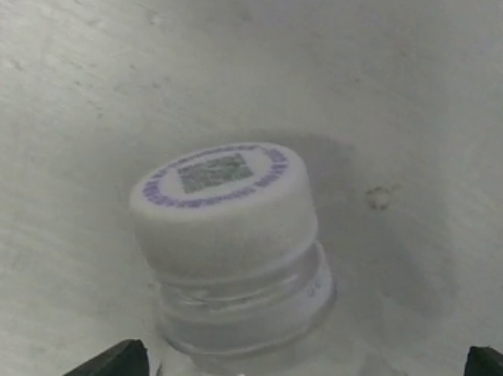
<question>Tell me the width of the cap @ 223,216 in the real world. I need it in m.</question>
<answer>0.037 m</answer>
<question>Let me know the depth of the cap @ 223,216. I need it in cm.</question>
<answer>11.9 cm</answer>
